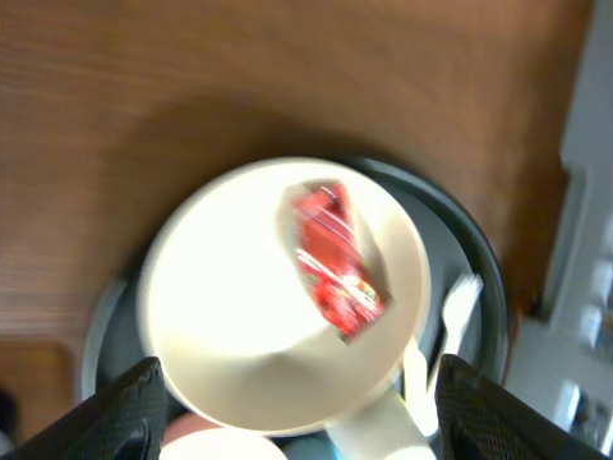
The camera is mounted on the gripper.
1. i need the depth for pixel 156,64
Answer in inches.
11.0
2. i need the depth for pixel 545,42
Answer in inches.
14.2
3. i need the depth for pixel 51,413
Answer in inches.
12.1
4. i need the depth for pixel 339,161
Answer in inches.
12.7
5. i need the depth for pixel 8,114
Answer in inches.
10.3
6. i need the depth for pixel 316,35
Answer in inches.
12.0
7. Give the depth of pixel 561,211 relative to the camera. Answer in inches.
15.2
